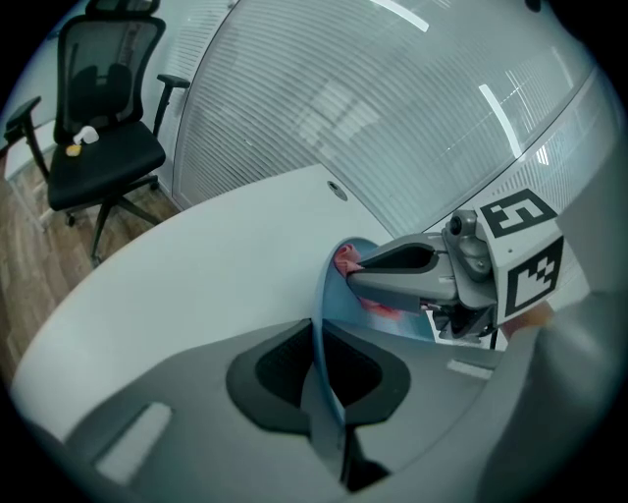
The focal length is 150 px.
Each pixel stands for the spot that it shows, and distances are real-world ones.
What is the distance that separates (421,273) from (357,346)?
3.37 inches

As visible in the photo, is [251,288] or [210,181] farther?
[210,181]

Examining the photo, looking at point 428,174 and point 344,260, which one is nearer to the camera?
point 344,260

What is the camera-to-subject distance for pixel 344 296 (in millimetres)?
147

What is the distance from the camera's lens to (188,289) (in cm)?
7.6

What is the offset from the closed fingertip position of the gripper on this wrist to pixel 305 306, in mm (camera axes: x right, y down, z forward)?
(-16, -2, 19)

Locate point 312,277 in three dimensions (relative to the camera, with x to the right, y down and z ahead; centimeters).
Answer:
(-0.2, 3.0, 15.2)

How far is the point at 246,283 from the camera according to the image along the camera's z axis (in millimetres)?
105

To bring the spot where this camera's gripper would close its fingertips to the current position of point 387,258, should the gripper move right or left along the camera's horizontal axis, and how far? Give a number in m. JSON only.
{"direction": "right", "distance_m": 0.070}

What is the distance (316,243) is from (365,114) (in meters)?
0.41

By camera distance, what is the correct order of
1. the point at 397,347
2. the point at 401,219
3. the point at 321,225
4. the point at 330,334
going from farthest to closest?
the point at 401,219
the point at 321,225
the point at 330,334
the point at 397,347

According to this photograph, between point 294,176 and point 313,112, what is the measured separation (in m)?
0.30

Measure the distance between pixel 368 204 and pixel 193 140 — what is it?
0.86m

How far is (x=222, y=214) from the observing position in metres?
0.12

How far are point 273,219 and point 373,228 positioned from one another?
0.30 meters

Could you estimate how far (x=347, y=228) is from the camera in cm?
27.2

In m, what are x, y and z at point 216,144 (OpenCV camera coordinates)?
(-0.425, -0.452, 0.493)

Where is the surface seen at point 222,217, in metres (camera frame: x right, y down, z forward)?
(-0.081, -0.028, 0.116)

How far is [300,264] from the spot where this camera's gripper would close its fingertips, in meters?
0.06

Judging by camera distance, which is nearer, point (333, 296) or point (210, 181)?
point (333, 296)

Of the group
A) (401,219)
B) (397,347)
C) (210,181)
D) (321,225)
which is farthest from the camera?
(210,181)

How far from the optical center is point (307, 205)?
0.722 feet

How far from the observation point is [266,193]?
0.563ft

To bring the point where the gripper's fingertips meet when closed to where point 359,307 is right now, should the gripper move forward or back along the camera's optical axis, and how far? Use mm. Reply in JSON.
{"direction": "forward", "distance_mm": 44}

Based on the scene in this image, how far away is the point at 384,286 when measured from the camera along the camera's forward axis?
0.12 meters

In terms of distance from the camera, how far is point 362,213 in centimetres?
38.8

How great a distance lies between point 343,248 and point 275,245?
0.07m
